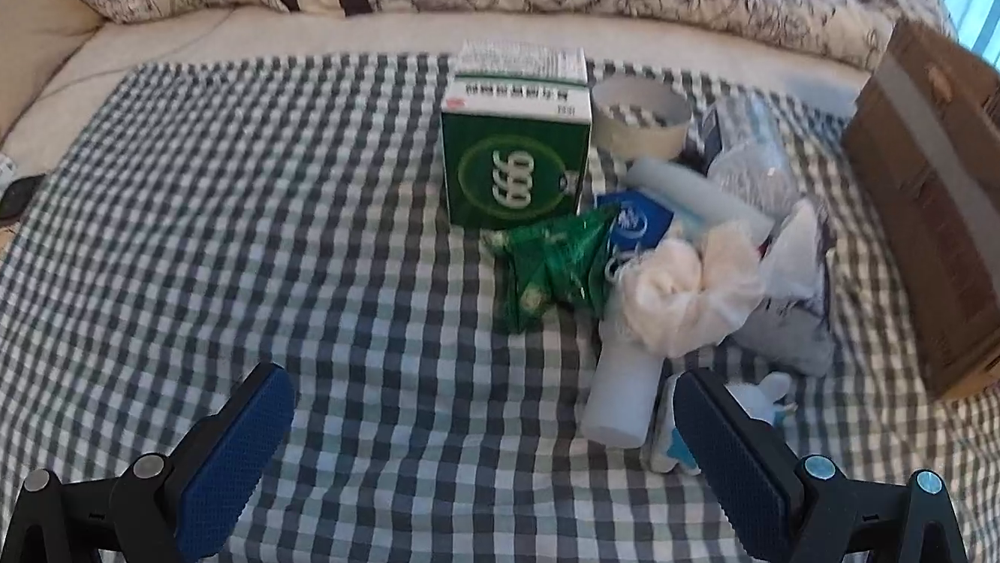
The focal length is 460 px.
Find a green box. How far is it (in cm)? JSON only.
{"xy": [515, 103], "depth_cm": 22.3}
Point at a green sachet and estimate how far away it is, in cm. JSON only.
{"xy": [557, 259], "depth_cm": 23.6}
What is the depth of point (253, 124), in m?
0.353
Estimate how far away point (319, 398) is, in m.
0.224
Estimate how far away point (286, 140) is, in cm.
34.2
